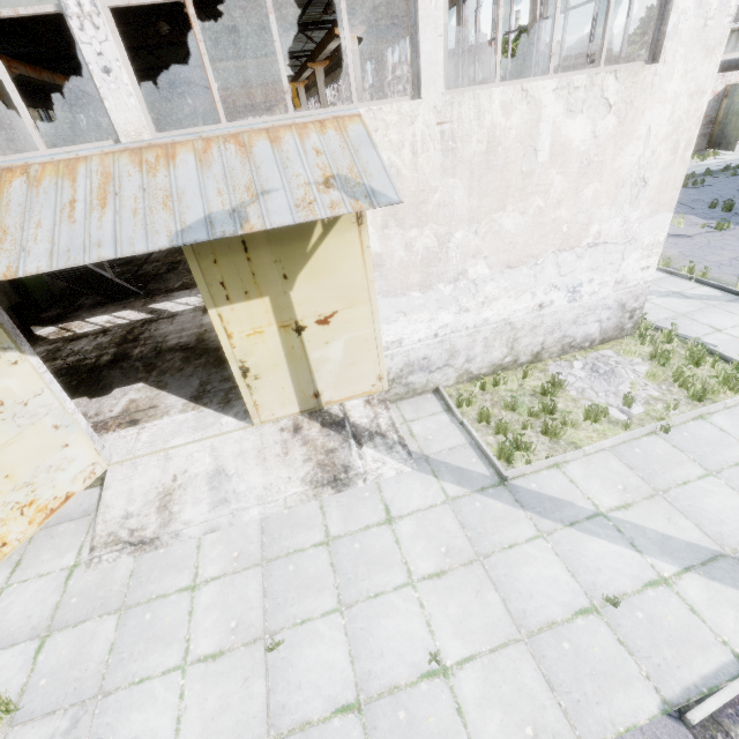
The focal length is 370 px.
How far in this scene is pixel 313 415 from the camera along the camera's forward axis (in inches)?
300

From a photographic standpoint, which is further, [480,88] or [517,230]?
[517,230]

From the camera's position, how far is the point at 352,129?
4965 millimetres

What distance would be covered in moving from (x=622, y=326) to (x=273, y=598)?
933 cm

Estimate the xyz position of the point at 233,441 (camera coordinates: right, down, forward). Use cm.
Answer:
(-268, 142, 729)

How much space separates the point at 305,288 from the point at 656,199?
7100 mm

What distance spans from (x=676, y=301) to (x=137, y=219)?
12624 millimetres

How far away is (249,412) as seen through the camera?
730 cm

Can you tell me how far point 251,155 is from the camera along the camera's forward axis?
15.4 feet

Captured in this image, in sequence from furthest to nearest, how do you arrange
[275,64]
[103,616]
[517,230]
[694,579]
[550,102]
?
[275,64] → [517,230] → [550,102] → [103,616] → [694,579]

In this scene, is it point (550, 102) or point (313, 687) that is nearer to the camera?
point (313, 687)

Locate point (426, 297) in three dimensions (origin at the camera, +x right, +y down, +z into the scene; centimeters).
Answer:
(109, -137, 704)

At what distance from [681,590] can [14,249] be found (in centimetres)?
860

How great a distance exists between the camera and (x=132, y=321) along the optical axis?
1311 centimetres

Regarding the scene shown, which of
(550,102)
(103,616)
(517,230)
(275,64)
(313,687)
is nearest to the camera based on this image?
(313,687)

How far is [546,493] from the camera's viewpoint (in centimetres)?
587

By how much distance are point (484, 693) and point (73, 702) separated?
4.80 metres

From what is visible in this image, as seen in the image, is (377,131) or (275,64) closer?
(377,131)

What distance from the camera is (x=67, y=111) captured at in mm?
23266

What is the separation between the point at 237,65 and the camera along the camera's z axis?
2127 centimetres

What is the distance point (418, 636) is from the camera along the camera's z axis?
4.50m

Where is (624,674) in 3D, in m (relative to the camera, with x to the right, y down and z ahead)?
(2.73, 3.28, 3.97)

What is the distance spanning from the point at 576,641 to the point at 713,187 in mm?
24918
